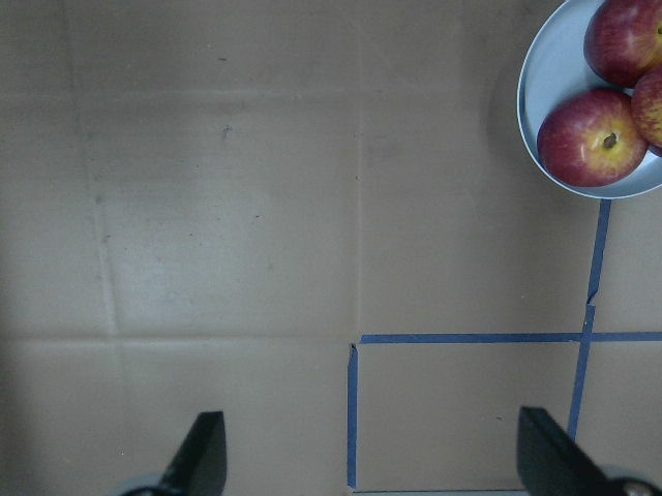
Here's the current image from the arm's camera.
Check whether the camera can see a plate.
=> Yes.
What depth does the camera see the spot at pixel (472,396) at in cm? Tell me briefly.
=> 50.8 centimeters or so.
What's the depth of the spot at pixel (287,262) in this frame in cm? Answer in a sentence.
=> It's roughly 46.7 centimeters from the lens.
